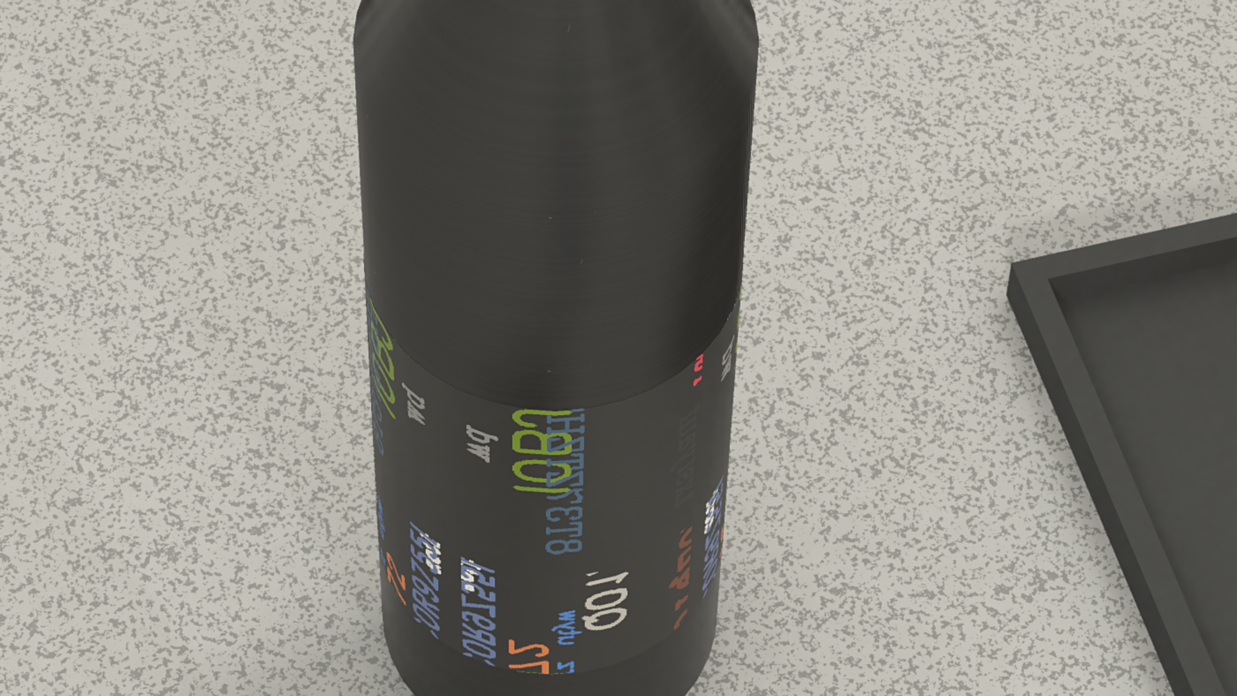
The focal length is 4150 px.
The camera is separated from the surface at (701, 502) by 100 centimetres.
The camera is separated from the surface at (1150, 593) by 108 centimetres.
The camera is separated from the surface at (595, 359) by 92 centimetres.
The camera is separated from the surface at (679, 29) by 87 centimetres.
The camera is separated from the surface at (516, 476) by 96 centimetres.
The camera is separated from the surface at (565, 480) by 96 centimetres.
